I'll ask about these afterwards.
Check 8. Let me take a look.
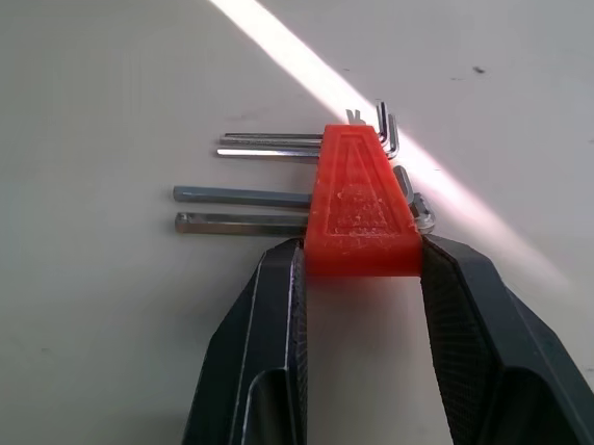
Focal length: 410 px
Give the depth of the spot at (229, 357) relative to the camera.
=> Roughly 6.2 centimeters from the viewpoint.
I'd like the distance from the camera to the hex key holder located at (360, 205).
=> About 9.8 centimeters.
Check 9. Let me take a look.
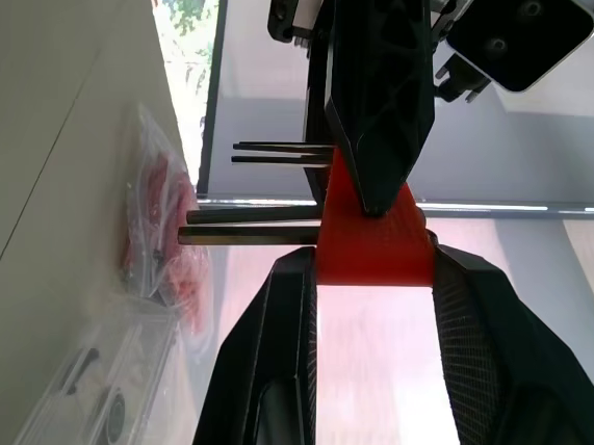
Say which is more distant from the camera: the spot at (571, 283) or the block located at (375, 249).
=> The spot at (571, 283) is the more distant one.
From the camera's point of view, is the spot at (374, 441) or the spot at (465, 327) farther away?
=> Probably the spot at (374, 441).
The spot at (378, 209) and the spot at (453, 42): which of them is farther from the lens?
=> The spot at (453, 42) is the farther one.
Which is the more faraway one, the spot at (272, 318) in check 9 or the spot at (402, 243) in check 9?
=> The spot at (402, 243) in check 9 lies farther out.
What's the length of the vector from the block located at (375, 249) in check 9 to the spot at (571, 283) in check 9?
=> Somewhere around 92.3 centimeters.
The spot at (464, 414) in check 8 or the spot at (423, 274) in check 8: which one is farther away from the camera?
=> The spot at (423, 274) in check 8, it's more distant.
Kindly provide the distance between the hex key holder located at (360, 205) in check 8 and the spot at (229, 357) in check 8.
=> Roughly 5.1 centimeters.
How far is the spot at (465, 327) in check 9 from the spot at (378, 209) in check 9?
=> Roughly 3.4 centimeters in a straight line.
